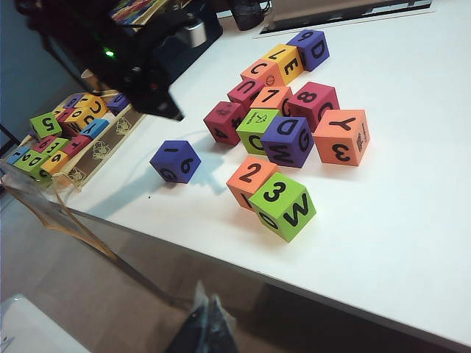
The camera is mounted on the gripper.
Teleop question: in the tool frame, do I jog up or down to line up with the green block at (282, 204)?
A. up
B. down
B
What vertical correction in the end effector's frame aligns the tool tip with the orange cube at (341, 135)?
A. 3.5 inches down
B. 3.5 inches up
A
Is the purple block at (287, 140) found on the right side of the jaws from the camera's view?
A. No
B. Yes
B
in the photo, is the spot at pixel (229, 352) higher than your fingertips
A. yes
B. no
B
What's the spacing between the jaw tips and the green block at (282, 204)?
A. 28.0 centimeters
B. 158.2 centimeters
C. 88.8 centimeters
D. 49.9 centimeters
A
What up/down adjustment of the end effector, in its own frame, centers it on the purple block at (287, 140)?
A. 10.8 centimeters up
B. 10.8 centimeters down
B
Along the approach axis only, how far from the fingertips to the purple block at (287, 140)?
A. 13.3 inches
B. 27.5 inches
A
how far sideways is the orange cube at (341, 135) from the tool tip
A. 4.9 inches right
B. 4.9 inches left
A
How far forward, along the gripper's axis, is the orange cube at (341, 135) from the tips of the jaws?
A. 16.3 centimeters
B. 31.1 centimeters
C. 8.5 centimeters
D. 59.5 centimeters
B
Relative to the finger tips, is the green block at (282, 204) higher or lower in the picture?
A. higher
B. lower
A
